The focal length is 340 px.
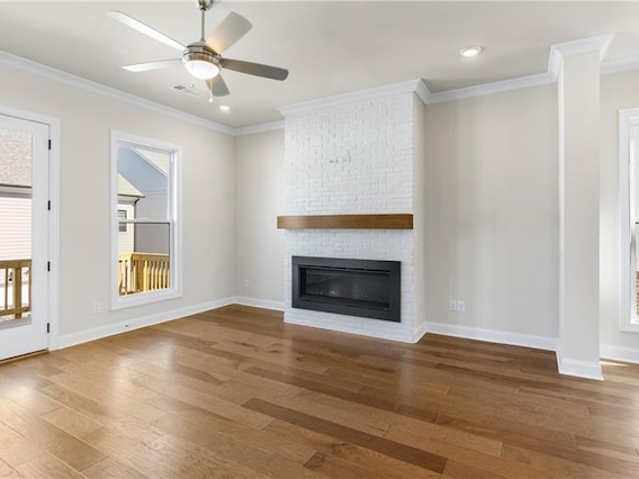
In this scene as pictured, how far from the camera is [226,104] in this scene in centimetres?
465

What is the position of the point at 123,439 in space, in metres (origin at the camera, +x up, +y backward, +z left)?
(-1.23, -2.16, 1.20)

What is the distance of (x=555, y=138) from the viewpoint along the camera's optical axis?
11.7 ft

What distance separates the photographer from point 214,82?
271cm

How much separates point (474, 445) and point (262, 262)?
13.7 feet

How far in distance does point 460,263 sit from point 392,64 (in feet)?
7.70

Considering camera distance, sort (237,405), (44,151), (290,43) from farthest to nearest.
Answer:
1. (44,151)
2. (290,43)
3. (237,405)

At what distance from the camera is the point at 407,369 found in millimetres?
3159

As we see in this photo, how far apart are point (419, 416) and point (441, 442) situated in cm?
29

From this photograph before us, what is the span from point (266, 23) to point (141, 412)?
10.1 ft

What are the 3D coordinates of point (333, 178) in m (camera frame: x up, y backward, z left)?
(0.79, -4.43, -0.19)

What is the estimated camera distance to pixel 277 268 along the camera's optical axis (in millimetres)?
5502

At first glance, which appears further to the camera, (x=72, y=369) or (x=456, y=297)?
(x=456, y=297)

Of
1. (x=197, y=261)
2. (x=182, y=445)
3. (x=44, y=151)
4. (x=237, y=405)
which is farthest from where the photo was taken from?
(x=197, y=261)

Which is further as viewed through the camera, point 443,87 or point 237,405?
point 443,87

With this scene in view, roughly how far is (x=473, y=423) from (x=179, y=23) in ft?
12.1

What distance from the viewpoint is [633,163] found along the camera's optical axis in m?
3.29

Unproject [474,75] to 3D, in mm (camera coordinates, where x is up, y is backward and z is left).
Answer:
(1753, -3637, -1661)

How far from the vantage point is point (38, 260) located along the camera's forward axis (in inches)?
143

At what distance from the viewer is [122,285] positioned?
477cm

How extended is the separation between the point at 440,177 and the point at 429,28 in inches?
70.5

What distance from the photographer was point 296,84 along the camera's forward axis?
13.0 ft

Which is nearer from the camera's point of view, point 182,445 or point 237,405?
point 182,445
